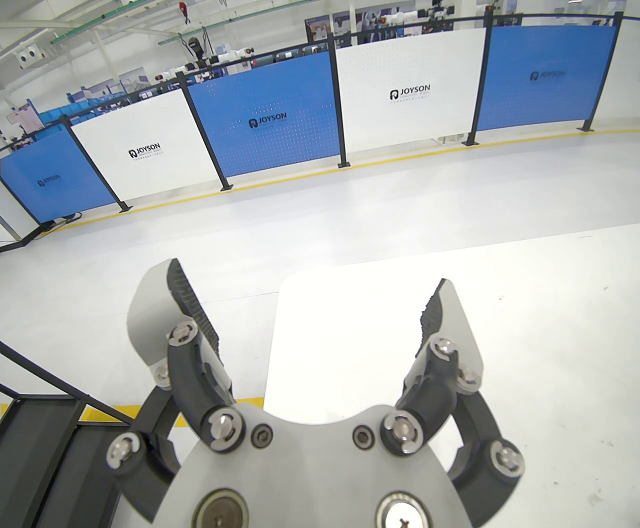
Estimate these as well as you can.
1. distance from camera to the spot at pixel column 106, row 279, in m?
1.95m.
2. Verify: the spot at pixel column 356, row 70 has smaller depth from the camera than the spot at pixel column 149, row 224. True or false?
True.
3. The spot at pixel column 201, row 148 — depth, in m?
2.69m.
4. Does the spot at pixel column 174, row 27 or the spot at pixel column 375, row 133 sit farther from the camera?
The spot at pixel column 174, row 27.
